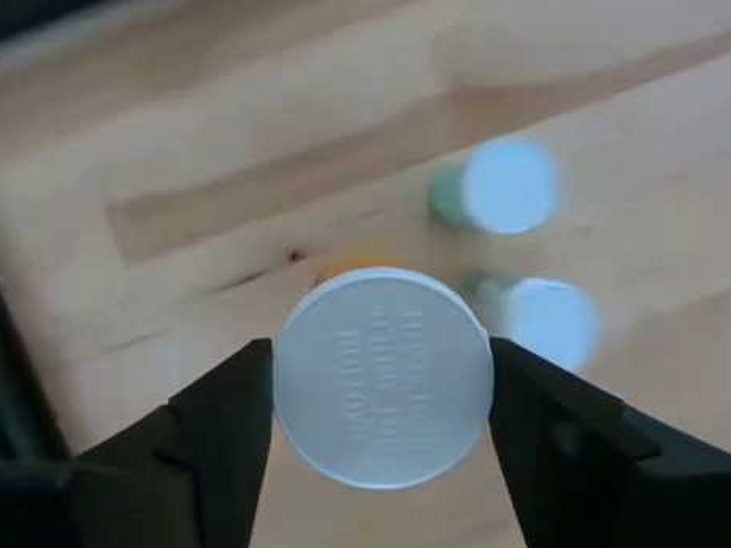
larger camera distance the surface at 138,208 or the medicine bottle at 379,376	the surface at 138,208
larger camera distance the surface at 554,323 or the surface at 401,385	the surface at 554,323
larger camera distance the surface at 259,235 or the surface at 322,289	the surface at 259,235
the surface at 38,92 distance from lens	18.3 cm
